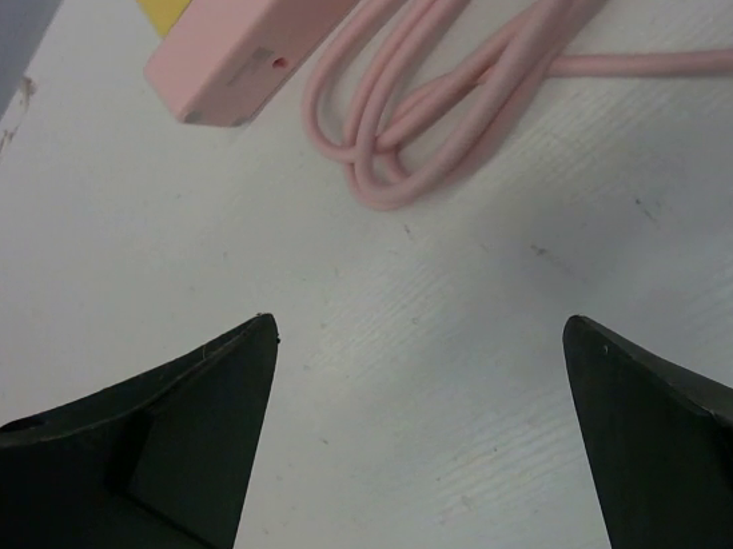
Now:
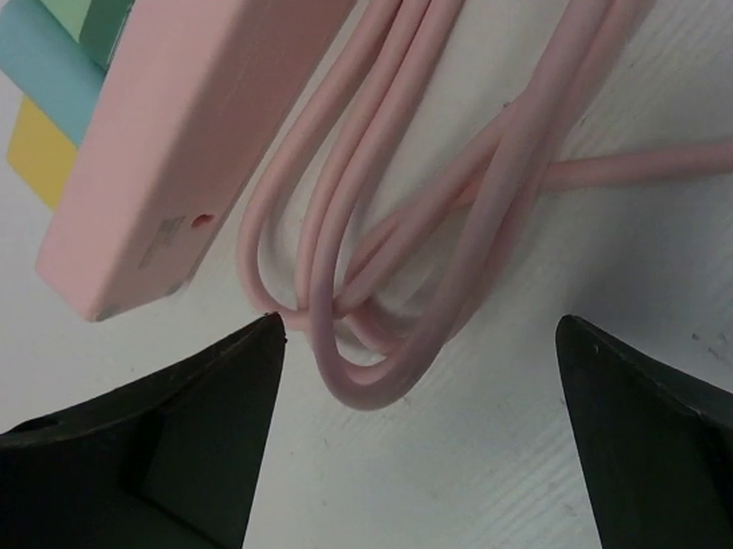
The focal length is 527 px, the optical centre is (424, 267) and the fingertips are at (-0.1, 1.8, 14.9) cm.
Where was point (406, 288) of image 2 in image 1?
[428, 142]
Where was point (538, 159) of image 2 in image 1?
[543, 54]
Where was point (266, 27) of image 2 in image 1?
out of view
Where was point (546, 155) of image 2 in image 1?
[551, 51]
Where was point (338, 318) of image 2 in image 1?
[375, 154]
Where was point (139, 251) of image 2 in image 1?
[233, 70]
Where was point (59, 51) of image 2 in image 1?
out of view
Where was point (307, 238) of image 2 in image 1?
[362, 92]
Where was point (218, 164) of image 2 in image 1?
[308, 17]
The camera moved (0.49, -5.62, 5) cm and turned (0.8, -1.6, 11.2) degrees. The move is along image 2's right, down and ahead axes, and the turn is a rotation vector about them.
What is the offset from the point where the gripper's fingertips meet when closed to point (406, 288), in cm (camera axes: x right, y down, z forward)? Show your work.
In image 1: (428, 142)
Lens distortion: small
Without the rotation = (428, 142) rotated by (-0.8, 1.6, -11.2) degrees = (419, 150)
Parallax in y = 150 - 288 = -138 px
Pixels from centre = 150 - 267 = -117 px
Depth = (focal length * move down - pixels from centre * move ahead) / parallax = (527 * (-5.62) - (-117) * 5) / (-138) = (-2961.74 - (-585)) / (-138) = -2376.74 / (-138) = 17.2 cm
Right of the camera = (x - centre x) * depth / focal length = (406 - 424) * 17.2 / 527 = -0.6 cm
Down from the camera = (y - centre y) * depth / focal length = (288 - 267) * 17.2 / 527 = 0.7 cm
Offset = (right, down, depth) - fingertips = (-0.6, 0.7, 17.2) - (-0.1, 1.8, 14.9) = (-0.5, -1.1, 2.3) cm
Would the fingertips close on that exact spot? no
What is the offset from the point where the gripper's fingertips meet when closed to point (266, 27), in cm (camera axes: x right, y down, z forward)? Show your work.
In image 1: out of view, so can't triangulate
Depth by eye: about 13.9 cm
Right of the camera = (x - centre x) * depth / focal length = (266 - 424) * 13.9 / 527 = -4.2 cm
Down from the camera = (y - centre y) * depth / focal length = (27 - 267) * 13.9 / 527 = -6.3 cm
Offset = (right, down, depth) - fingertips = (-4.2, -6.3, 13.9) - (-0.1, 1.8, 14.9) = (-4.1, -8.1, -1.0) cm
Would the fingertips close on that exact spot? no
